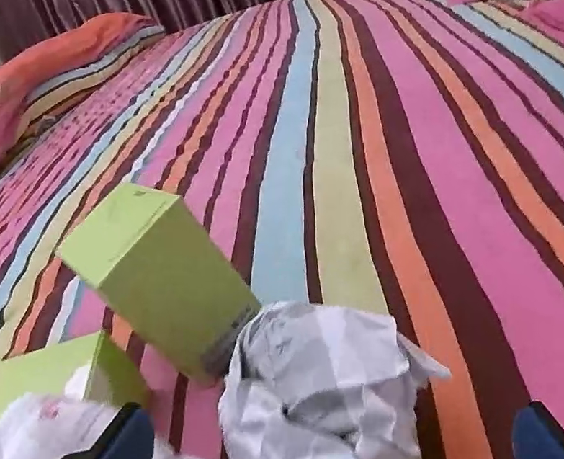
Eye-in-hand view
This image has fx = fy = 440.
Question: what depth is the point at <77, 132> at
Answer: About 0.674m

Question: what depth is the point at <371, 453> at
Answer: About 0.105m

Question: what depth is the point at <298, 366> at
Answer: About 0.122m

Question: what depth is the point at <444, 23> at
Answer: About 0.564m

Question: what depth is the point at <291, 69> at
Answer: About 0.543m

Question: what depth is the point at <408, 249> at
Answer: About 0.233m

